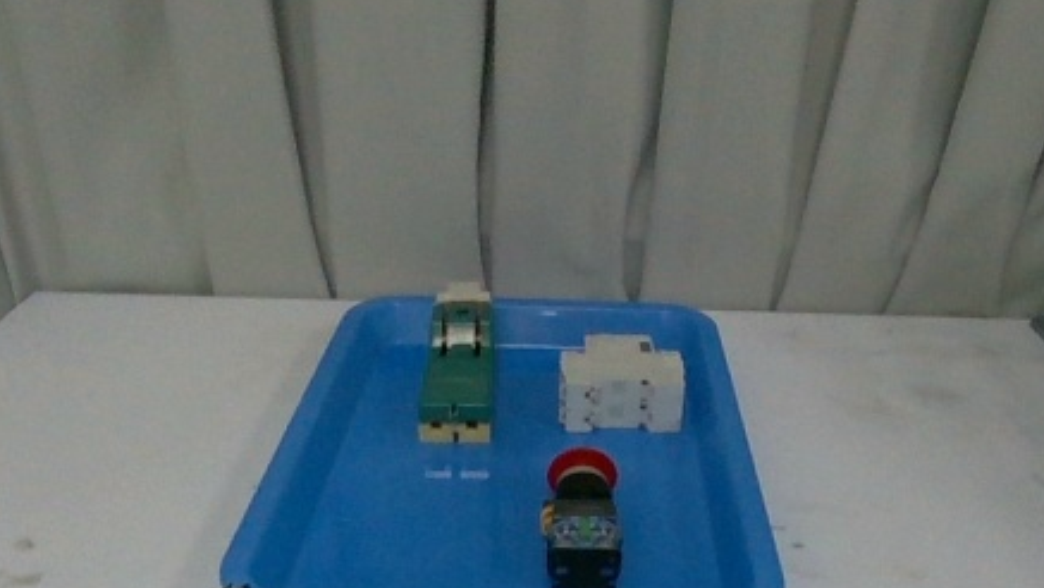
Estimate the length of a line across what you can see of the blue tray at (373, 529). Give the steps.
Real size ≈ 26.2 cm
Opposite edges: (275, 456), (755, 477)
Size in pixels = √((755 − 275)² + (477 − 456)²) = 480 px
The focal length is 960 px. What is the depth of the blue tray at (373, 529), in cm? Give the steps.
Distance = focal length × real size ÷ size in pixels = 960 × 26.2 ÷ 480 = 52.4 cm
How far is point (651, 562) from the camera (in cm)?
49.8
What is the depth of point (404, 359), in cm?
68.3
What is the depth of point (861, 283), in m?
0.741
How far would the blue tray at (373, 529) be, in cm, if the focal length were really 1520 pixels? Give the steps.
Distance = focal length × real size ÷ size in pixels = 1520 × 26.2 ÷ 480 = 83.0 cm
